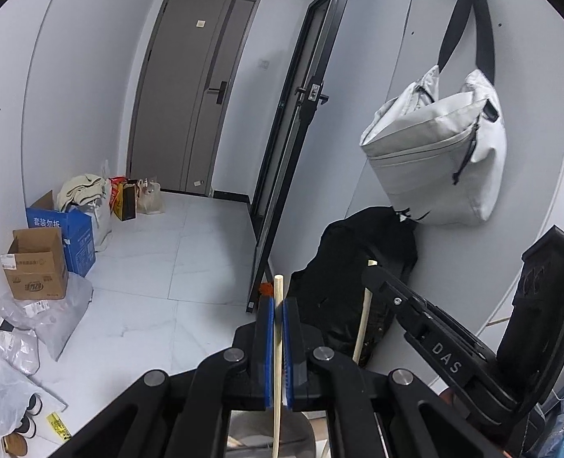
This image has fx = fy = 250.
### From this vantage point, how far off is the spot at column 257, row 228, in meters? No need to be exact.
2.0 meters

### need distance the spot at column 420, row 87 to the spot at column 257, row 228
I need it in meters. No need to be exact.
1.7 meters

### depth of the spot at column 117, row 178
I need it in meters. No need to be exact.
1.5 meters

### Which is the more distant of the spot at column 154, row 104 and the spot at column 304, row 396?
the spot at column 154, row 104

### The spot at column 117, row 246 — depth, in meters? No need to be exact.
1.3 meters

### Need depth of the spot at column 420, row 87 from the camera. I need it in meters. No need to be exact.
0.4 meters

